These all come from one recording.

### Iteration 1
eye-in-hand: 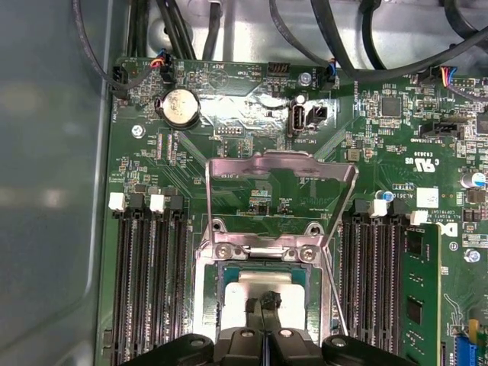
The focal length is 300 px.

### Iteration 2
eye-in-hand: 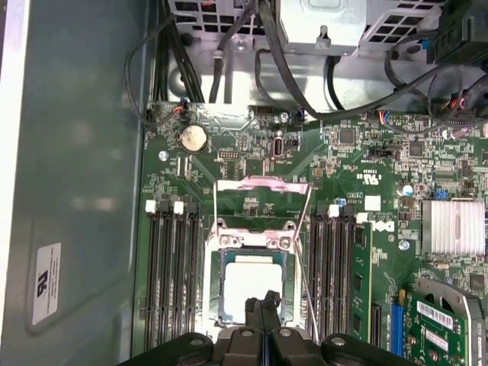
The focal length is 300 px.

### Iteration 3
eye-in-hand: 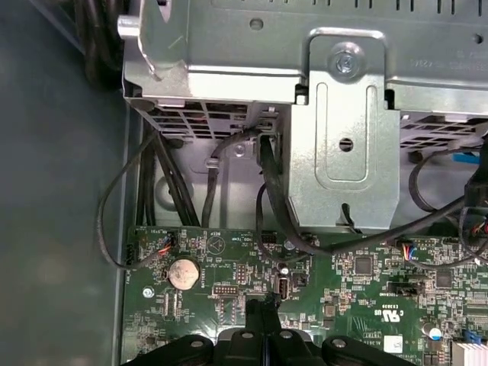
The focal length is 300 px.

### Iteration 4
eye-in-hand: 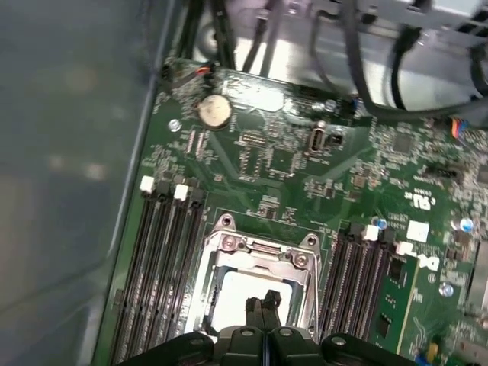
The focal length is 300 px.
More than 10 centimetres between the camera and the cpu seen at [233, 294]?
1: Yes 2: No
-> 1
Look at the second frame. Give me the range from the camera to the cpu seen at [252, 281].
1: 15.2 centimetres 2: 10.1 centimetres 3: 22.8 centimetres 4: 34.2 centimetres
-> 3
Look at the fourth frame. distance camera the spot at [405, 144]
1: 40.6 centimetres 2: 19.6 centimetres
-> 2
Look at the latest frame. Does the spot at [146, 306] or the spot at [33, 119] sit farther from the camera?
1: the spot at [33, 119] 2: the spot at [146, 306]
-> 2
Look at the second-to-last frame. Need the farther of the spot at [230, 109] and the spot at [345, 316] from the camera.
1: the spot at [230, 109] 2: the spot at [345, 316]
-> 2
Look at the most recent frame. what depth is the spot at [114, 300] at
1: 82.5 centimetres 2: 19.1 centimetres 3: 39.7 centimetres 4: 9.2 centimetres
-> 2
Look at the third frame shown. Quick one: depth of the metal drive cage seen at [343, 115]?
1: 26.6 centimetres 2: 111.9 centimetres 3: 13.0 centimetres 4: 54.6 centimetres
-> 3
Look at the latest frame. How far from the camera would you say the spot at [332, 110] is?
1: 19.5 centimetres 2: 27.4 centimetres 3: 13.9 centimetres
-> 1
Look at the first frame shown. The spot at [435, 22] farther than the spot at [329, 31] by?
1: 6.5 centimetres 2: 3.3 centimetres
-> 1
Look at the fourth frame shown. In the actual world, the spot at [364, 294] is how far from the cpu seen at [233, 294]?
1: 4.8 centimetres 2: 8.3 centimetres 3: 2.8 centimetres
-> 2
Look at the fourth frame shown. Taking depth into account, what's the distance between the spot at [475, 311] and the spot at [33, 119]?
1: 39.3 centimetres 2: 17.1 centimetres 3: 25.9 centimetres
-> 3
